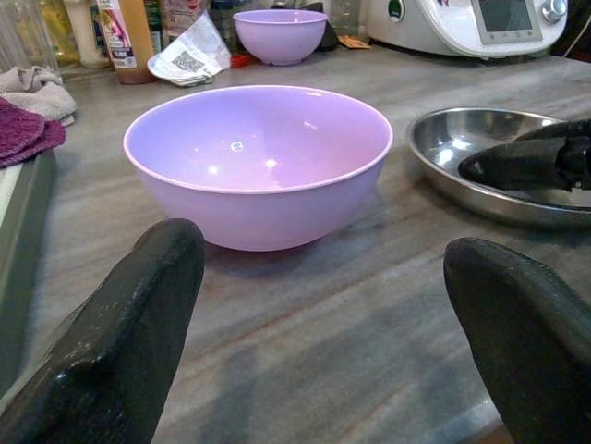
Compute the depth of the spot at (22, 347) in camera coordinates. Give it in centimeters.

15.9 cm

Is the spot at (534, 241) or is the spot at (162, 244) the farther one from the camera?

the spot at (534, 241)

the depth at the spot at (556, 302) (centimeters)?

6.4 cm

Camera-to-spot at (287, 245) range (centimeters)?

18.2 cm

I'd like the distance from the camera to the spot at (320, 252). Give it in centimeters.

21.1 cm

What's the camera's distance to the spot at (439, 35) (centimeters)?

54.0 cm

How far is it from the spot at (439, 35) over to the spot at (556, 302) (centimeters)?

57.5 cm

